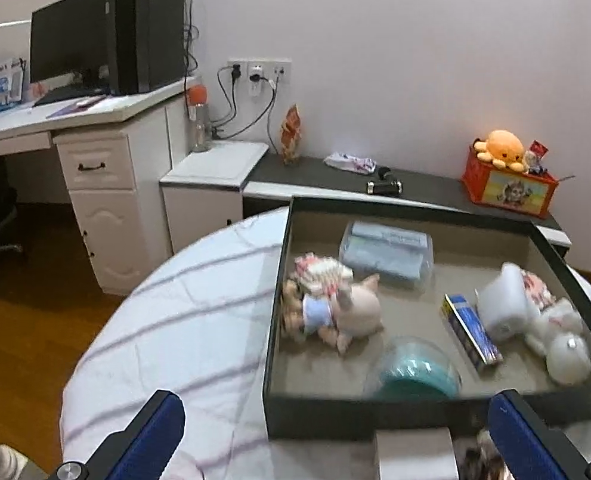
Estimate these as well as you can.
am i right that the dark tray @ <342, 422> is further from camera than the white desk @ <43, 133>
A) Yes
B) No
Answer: B
